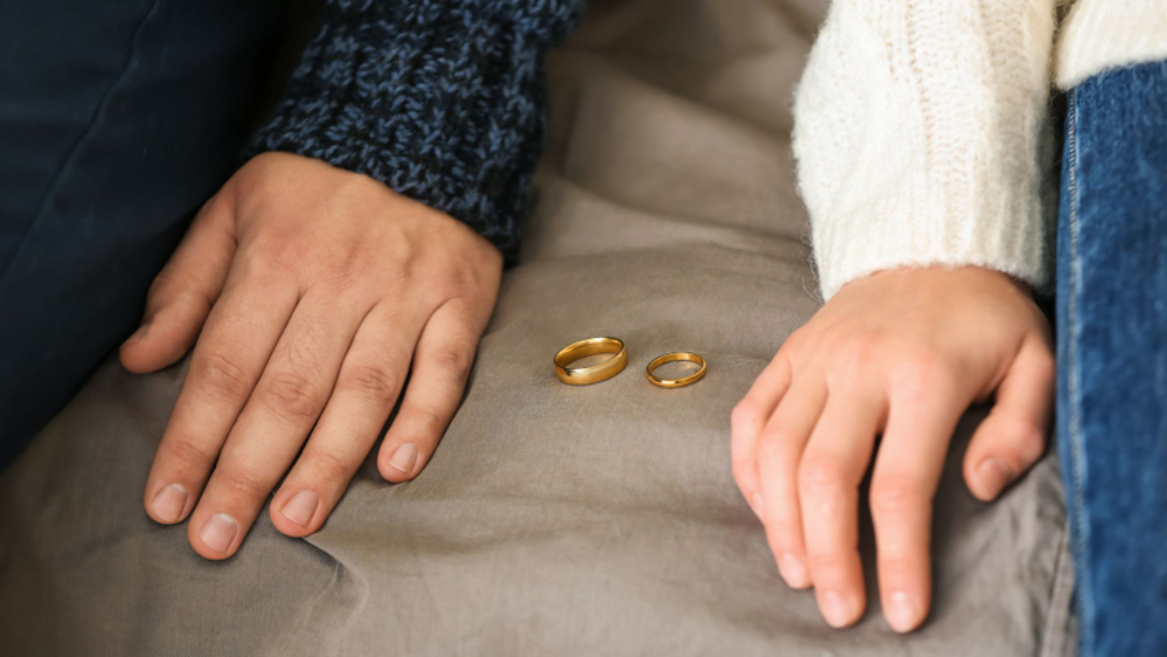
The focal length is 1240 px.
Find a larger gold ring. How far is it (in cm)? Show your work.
Pixel: (590, 370)
Opposite edges: (556, 370), (627, 352)
Size in the image = √((627 − 556)² + (370 − 352)²) = 73 px
True size ≈ 2.2 cm
Distance from the camera = focal length × true size ÷ size in the image = 1240 × 2.2 ÷ 73 = 37.4 cm
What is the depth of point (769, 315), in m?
0.390
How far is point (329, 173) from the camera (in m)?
0.425
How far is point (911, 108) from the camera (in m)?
0.364
